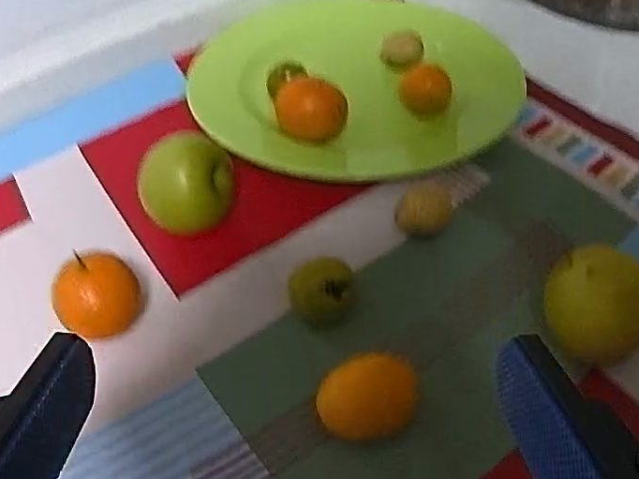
In the wrist camera image, does the green apple @ (185, 181) need to be moved right or left to be at the round lime-green plate @ (476, 102)?
Right.

Is the green apple @ (185, 181) narrow enough for the jaws at an opening of 66 mm?
Yes.

In the wrist camera image, which vertical direction is the round lime-green plate @ (476, 102) from the green apple @ (185, 181)? Reply with down or up.
Up.

